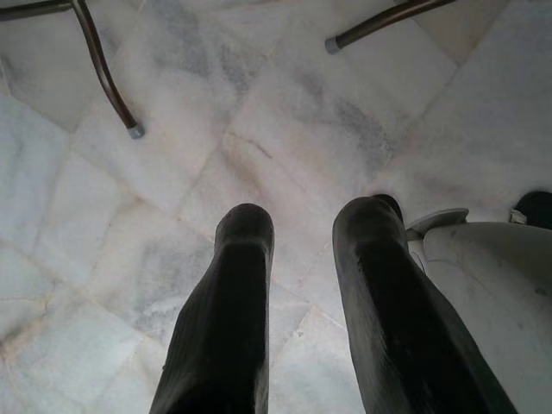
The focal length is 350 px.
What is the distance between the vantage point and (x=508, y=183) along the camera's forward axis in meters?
0.57

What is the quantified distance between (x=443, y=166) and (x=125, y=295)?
2.081ft

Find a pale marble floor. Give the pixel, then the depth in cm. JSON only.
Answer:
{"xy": [172, 172], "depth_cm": 65.4}

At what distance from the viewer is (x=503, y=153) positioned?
1.861 feet

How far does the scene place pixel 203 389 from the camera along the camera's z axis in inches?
2.46

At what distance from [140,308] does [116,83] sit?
0.43m

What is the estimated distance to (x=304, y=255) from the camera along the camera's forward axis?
0.63 metres

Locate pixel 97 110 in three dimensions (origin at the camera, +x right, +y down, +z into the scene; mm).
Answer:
(-343, -179, 663)

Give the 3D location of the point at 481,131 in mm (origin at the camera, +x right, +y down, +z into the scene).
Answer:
(328, -120, 569)

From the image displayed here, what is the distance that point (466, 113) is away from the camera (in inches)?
22.42

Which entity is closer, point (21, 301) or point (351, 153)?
point (351, 153)

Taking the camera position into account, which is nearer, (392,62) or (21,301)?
(392,62)

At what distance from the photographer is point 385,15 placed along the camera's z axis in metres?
0.55

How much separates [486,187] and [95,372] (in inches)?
32.30

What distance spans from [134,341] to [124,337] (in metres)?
0.02

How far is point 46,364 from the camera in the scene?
73.5 centimetres

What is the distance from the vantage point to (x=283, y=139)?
61.9 centimetres
